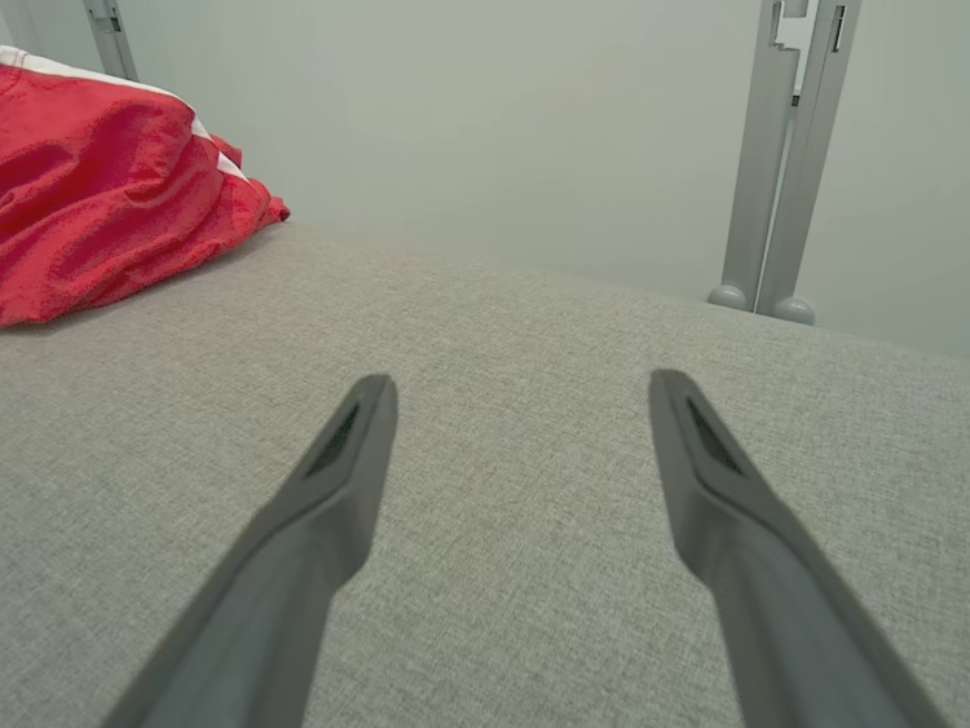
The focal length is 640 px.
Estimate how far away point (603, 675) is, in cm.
17.0
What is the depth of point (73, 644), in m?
0.188
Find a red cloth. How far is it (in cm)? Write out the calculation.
Pixel: (82, 192)
Opposite edges: (30, 55), (132, 293)
Span in pixels = sqrt((132 - 30)^2 + (293 - 55)^2) = 259 px
Real span ≈ 16.2 cm
Depth = focal length * real span / span in pixels = 640 * 16.2 / 259 = 40.0 cm
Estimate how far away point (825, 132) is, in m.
0.550
